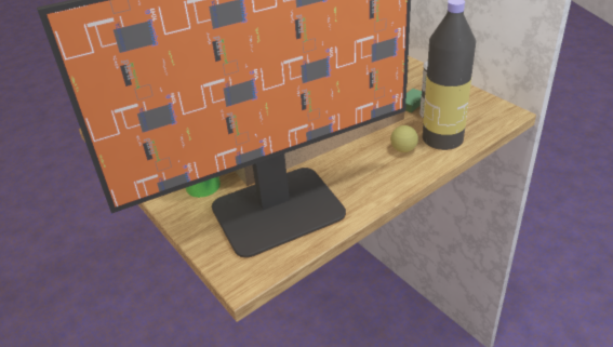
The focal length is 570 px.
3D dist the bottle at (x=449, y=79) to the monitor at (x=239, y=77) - 43.4 cm
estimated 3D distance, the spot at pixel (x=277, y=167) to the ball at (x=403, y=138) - 28.8 cm
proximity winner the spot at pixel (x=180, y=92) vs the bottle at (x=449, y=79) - the spot at pixel (x=180, y=92)
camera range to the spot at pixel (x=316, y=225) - 103.4 cm
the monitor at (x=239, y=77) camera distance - 87.5 cm
